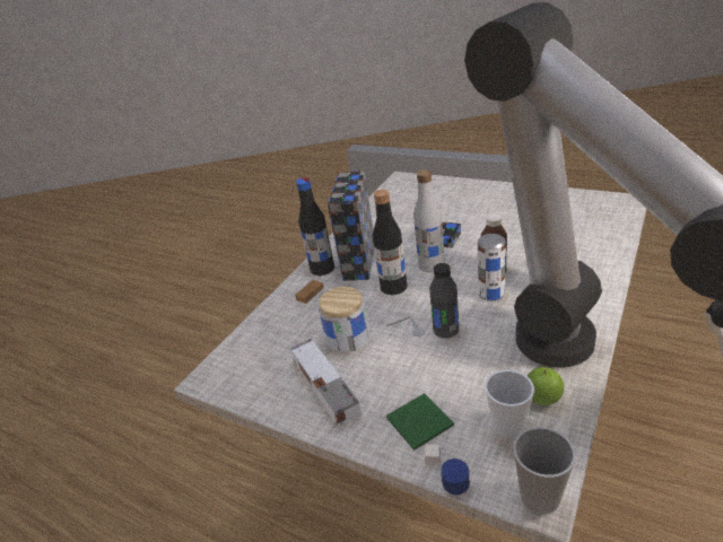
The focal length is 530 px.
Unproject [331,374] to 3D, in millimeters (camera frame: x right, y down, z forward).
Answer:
(-52, 180, 928)

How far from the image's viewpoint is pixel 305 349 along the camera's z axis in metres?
0.99

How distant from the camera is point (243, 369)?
1.02 metres

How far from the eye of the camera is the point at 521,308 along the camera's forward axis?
0.90 m

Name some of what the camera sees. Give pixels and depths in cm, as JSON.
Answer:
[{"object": "block", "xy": [308, 291], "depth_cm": 117.2}, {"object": "bottle", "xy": [427, 225], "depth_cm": 112.6}, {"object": "tile", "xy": [419, 421], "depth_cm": 85.5}]

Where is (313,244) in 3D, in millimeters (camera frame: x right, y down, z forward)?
(-108, -60, 1199)

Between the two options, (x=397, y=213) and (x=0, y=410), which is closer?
(x=397, y=213)

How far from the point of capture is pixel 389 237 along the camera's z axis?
106.9 centimetres

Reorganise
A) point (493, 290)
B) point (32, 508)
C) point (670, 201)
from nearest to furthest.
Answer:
point (670, 201)
point (493, 290)
point (32, 508)

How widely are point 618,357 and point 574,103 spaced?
1.27 m

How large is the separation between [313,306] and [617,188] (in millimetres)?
2009

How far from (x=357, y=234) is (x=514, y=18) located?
0.56m

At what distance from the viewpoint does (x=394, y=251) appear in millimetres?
1087

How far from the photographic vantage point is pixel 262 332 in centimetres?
110.8

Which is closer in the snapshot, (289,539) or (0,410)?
(289,539)

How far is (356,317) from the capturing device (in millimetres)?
981

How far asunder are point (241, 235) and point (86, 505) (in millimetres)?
1476

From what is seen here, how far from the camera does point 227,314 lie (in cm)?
218.5
